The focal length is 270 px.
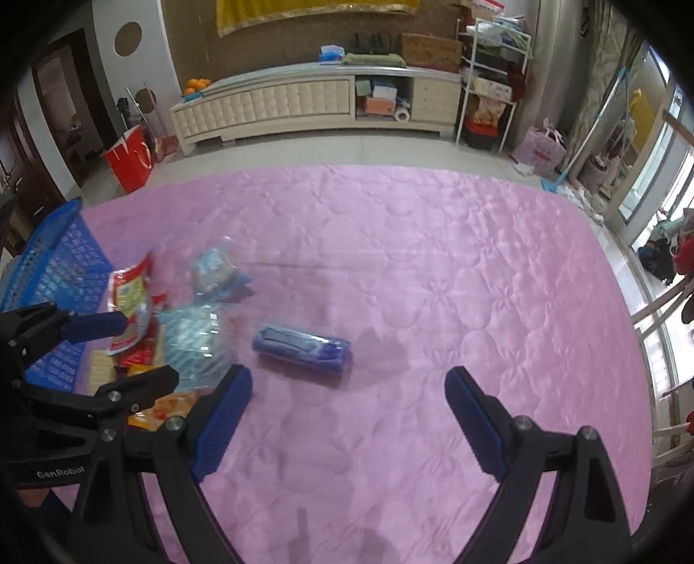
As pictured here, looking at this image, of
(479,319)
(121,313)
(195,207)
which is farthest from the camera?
(195,207)

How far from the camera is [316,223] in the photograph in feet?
0.943

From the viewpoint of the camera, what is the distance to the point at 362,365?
201 mm

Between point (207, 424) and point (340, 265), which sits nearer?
point (207, 424)

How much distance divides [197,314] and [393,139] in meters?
1.375

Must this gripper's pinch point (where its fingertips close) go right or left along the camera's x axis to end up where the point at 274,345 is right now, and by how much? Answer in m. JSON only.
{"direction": "left", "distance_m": 0.057}

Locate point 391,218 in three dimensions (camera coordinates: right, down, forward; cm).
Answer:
(4.9, -8.5, 28.9)

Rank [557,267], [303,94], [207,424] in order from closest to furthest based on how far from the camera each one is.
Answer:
[207,424]
[557,267]
[303,94]

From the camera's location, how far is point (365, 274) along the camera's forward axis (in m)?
0.247

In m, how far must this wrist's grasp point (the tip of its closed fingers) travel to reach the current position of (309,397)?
0.078

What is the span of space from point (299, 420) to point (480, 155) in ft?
4.968

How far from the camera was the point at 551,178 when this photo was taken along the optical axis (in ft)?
3.537

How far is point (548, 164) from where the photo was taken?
103.3 cm

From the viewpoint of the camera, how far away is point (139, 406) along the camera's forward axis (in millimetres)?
89

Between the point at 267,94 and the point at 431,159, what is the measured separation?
0.912 m

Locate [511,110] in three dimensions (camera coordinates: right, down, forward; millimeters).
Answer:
(874, -988, 963)

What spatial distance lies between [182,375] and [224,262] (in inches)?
4.78

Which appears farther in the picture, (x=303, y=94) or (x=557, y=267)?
(x=303, y=94)

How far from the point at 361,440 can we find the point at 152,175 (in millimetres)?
1873

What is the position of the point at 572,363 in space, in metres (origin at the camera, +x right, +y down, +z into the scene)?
(0.222, 0.068, 0.187)

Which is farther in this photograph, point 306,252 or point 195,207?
point 195,207

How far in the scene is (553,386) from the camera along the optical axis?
0.585 feet

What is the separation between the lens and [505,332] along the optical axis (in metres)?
0.211

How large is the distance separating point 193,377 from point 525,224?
0.403m

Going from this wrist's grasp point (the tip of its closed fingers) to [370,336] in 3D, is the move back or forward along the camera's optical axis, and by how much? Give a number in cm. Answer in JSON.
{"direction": "forward", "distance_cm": 8.5}

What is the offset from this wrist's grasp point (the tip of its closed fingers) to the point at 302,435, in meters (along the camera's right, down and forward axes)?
(-0.035, 0.066, 0.043)

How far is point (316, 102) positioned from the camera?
1.116 metres
